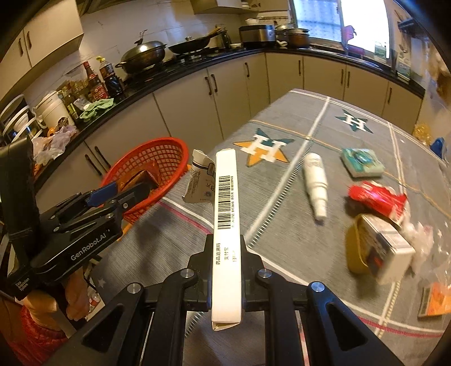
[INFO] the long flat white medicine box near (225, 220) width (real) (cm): 1.4
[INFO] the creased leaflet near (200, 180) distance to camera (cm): 13.4
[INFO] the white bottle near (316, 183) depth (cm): 19.1
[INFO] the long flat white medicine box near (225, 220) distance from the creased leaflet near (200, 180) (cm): 5.3
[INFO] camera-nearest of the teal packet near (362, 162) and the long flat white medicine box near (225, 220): long flat white medicine box
